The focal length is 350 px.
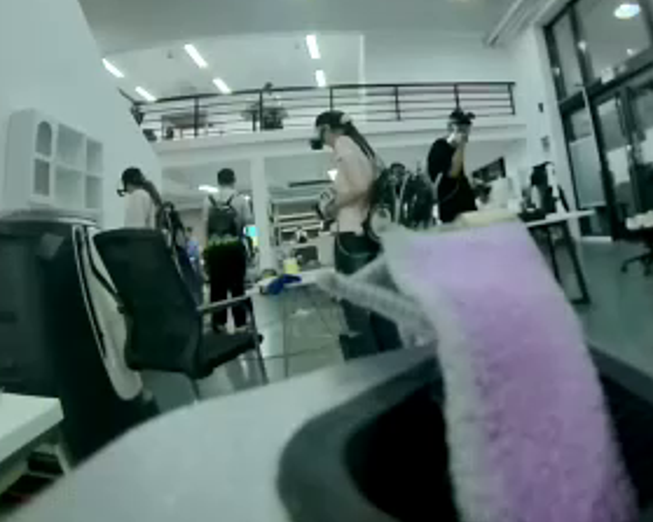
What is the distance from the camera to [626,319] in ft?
6.135

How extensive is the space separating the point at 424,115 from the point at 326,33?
8.807ft

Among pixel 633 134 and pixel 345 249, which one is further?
pixel 633 134

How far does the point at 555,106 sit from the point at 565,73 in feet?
2.235

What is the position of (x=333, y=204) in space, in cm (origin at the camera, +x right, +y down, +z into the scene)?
(3.1, -31.0, 207.5)

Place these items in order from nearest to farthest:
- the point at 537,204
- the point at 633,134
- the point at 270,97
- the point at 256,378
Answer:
1. the point at 256,378
2. the point at 633,134
3. the point at 537,204
4. the point at 270,97

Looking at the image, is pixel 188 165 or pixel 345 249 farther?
pixel 188 165

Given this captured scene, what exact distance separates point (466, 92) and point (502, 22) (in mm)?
1657

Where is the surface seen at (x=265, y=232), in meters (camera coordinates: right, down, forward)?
(-1.023, -0.451, 6.468)

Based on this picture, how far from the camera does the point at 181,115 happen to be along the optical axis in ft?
22.481

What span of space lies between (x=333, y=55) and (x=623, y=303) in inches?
295.65

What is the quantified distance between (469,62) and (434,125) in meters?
1.875

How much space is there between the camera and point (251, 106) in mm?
6772

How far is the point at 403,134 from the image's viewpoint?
6163 millimetres

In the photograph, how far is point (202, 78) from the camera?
838.3 centimetres

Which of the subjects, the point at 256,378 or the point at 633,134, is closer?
the point at 256,378

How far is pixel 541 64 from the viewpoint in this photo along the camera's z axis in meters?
5.111

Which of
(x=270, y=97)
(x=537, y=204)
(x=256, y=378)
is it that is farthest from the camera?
(x=270, y=97)

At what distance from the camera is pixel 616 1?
9.858 feet

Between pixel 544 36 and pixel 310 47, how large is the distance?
510.7cm

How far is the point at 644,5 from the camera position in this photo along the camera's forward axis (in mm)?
2496

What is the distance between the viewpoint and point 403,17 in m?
6.018

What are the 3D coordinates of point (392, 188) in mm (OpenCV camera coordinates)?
(328, -377, 1870)
